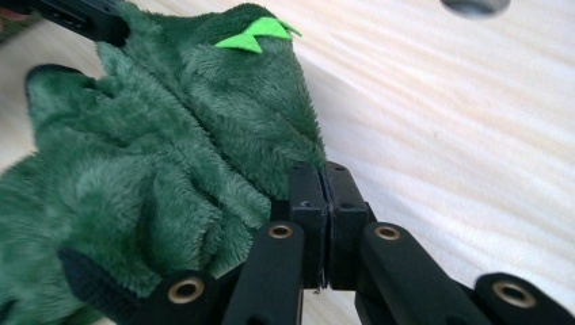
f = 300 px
Comparing how far the spot at pixel (94, 18) and the fabric near (170, 168) are from the camera, the nearer is the fabric near (170, 168).
The spot at pixel (274, 45) lies at roughly 11.8 centimeters from the camera.
Between the spot at pixel (472, 18) and the spot at pixel (271, 95), the object deeper in the scene is the spot at pixel (472, 18).
The spot at pixel (467, 125) sits 17.3 centimeters from the camera.
The spot at pixel (461, 280) appears at a camera distance of 13.6 centimeters.
The distance from the camera to the spot at pixel (153, 49) is 14.5 centimeters.
